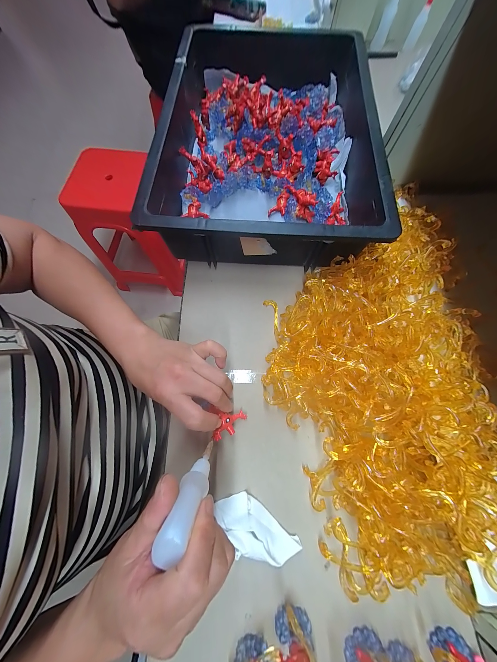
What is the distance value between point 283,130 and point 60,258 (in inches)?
15.71

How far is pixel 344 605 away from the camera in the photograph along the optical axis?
0.213 metres

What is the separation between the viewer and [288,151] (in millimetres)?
342

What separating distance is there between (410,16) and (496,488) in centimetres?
93.8

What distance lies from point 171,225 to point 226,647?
43.2cm

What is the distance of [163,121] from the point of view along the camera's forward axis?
0.289 metres

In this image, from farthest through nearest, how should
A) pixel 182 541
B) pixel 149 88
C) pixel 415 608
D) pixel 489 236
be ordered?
pixel 149 88 > pixel 489 236 > pixel 415 608 > pixel 182 541

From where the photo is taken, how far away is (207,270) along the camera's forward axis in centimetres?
32.6

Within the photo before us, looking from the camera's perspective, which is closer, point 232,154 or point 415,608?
point 415,608

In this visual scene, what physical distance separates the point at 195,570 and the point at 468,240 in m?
0.499

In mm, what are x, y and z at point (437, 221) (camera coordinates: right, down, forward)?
(253, -147, 280)

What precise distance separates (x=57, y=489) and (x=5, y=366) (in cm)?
10.8

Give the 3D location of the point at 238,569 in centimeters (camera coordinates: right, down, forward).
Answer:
(-1.1, 25.1, 22.0)

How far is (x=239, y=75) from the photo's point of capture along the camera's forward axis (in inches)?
15.62

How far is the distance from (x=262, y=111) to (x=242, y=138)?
0.149 feet

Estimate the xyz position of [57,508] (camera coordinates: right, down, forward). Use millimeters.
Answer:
(-154, 143, 169)

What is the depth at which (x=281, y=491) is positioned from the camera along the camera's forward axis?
24.3 centimetres

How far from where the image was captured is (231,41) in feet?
1.226

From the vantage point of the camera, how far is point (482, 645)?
201 mm

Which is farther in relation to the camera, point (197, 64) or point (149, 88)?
point (149, 88)

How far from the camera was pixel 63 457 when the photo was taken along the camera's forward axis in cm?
18.0

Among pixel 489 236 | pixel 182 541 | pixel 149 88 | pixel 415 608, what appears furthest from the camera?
pixel 149 88

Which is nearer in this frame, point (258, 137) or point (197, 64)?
point (258, 137)
